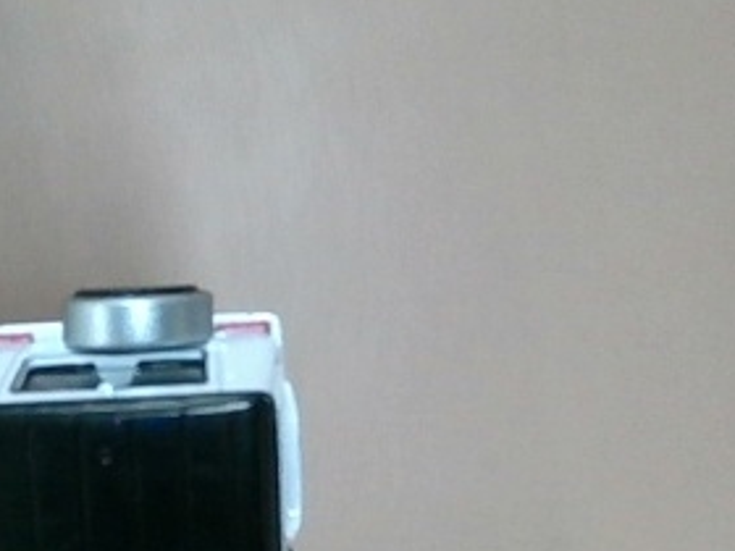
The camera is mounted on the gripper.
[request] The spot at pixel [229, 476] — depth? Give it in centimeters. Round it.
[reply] around 13 cm
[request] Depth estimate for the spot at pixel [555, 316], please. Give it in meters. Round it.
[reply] around 0.37 m
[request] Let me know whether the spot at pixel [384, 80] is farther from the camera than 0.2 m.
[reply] yes
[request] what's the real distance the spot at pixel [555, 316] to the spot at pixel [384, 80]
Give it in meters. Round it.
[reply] around 0.10 m
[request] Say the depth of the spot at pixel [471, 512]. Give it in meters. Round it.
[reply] around 0.37 m
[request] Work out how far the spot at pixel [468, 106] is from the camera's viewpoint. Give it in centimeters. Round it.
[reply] around 36 cm
